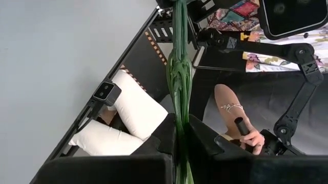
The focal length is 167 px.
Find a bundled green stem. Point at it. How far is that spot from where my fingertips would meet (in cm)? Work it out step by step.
Where the fingertips would meet: at (181, 122), depth: about 11.0 cm
Bundled green stem: at (180, 109), depth: about 9.6 cm
Ahead = object depth - fingertip depth = 9.6 - 11.0 = -1.4 cm
Right of the fingertips: about -0.2 cm
Down from the fingertips: about -1.0 cm
Total distance = sqrt(ahead^2 + right^2 + down^2) = sqrt((-1.4)^2 + (-0.2)^2 + (-1.0)^2) = 1.7 cm
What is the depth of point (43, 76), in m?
0.299
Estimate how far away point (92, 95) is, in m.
0.382
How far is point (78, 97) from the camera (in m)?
0.358
